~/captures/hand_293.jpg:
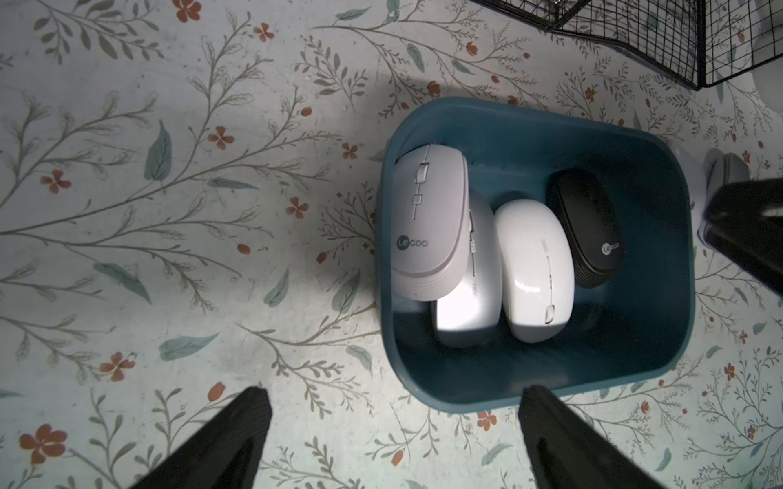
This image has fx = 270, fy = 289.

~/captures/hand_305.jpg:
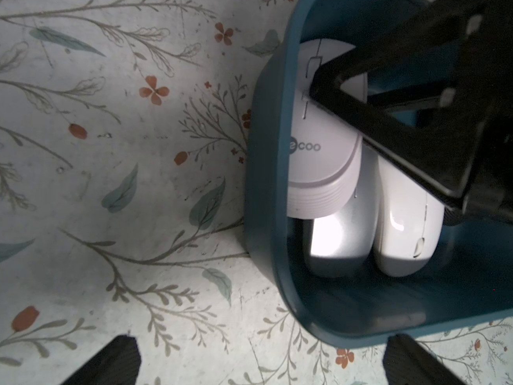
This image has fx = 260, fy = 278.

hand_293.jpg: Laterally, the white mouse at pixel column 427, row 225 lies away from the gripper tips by 23 millimetres to the right.
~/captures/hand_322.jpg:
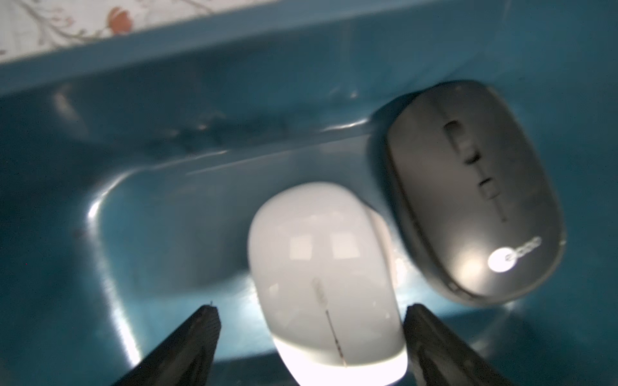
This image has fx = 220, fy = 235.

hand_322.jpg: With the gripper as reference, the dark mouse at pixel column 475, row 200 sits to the right.
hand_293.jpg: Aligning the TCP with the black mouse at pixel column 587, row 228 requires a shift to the right.
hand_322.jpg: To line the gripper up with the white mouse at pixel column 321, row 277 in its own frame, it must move 24 millimetres up.
